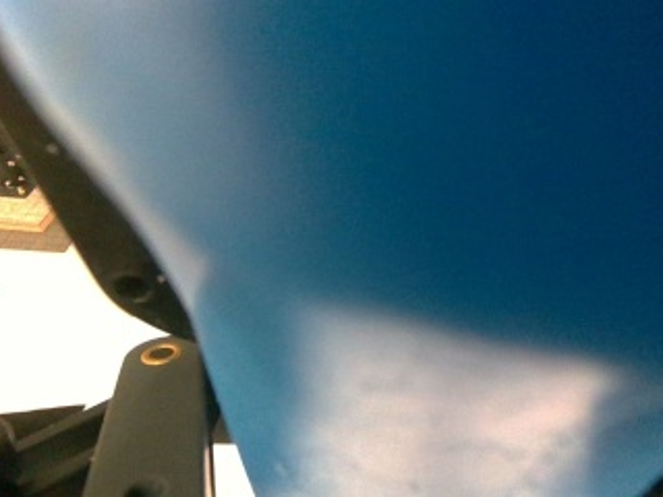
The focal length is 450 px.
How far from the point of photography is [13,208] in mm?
1470

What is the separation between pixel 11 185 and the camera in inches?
60.35

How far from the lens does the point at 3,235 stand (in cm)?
140.2

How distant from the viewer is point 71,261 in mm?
1326

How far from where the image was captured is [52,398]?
105.3 cm

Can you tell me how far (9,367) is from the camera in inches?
43.48

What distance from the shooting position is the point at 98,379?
108.6 centimetres

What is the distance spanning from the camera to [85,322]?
119.2 cm
